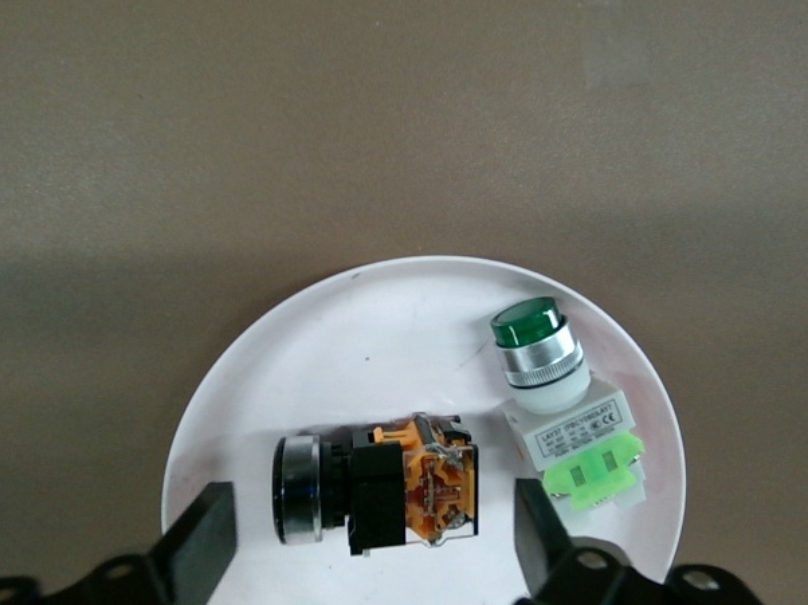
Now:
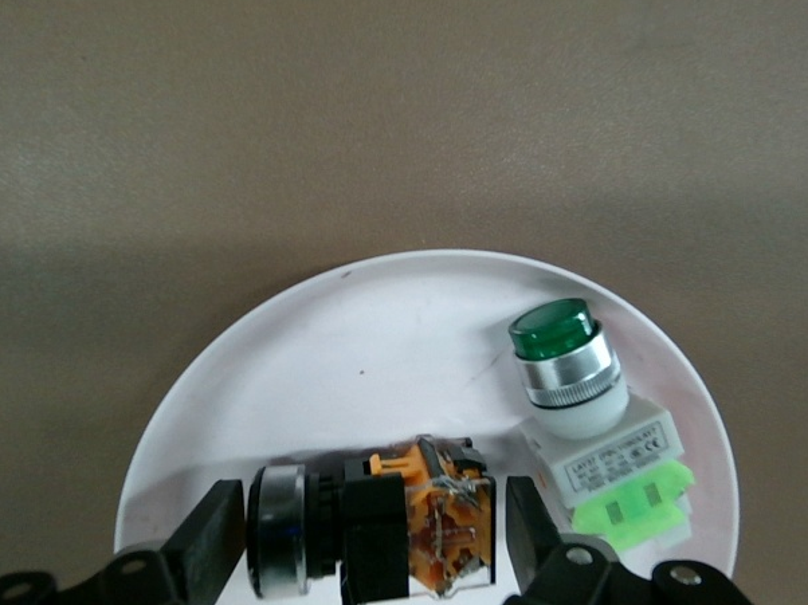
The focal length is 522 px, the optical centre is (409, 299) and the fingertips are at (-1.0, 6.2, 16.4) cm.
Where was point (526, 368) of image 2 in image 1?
[504, 354]
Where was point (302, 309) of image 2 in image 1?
[317, 305]
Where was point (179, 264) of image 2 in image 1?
[214, 267]
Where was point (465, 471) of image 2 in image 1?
[453, 441]
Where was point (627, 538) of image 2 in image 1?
[589, 498]
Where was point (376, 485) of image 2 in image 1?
[379, 451]
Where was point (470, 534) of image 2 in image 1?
[457, 492]
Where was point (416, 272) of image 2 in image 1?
[414, 274]
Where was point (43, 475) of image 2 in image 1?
[99, 443]
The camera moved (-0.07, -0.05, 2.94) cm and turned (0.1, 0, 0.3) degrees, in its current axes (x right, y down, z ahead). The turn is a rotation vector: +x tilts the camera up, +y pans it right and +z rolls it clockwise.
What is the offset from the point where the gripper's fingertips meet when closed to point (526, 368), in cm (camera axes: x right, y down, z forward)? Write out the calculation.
Match in image 1: (504, 354)
Lens distortion: small
Corrected for the turn = (504, 354) rotated by (-0.1, 0, -0.3) degrees = (504, 354)
Parallax in x = 504 − 526 = -22 px
Pixels from centre = 504 − 409 = 95 px
Depth = (focal length × move right − pixels from centre × move ahead) ÷ parallax = (522 × (-0.07) − 95 × 2.94) ÷ (-22) = (-36.54 − 279.3) ÷ (-22) = -315.84 ÷ (-22) = 14.4 cm
Right of the camera = (x − centre x) × depth ÷ focal length = (526 − 409) × 14.4 ÷ 522 = 3.2 cm
Down from the camera = (y − centre y) × depth ÷ focal length = (368 − 299) × 14.4 ÷ 522 = 1.9 cm
From the fingertips = (right, down, depth) − fingertips = (3.2, 1.9, 14.4) − (-1.0, 6.2, 16.4) = (4.2, -4.3, -2.0) cm
Is that point where the fingertips would close? no
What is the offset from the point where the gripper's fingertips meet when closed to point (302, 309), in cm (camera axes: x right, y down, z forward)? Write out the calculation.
Match in image 1: (317, 305)
Lens distortion: small
Corrected for the turn = (317, 305) rotated by (-0.1, 0, -0.3) degrees = (317, 306)
Parallax in x = 317 − 302 = 15 px
Pixels from centre = 317 − 409 = -92 px
Depth = (focal length × move right − pixels from centre × move ahead) ÷ parallax = (522 × (-0.07) − (-92) × 2.94) ÷ 15 = (-36.54 − (-270.48)) ÷ 15 = 233.94 ÷ 15 = 15.6 cm
Right of the camera = (x − centre x) × depth ÷ focal length = (302 − 409) × 15.6 ÷ 522 = -3.2 cm
Down from the camera = (y − centre y) × depth ÷ focal length = (309 − 299) × 15.6 ÷ 522 = 0.3 cm
From the fingertips = (right, down, depth) − fingertips = (-3.2, 0.3, 15.6) − (-1.0, 6.2, 16.4) = (-2.2, -5.9, -0.8) cm
Is that point where the fingertips would close? no
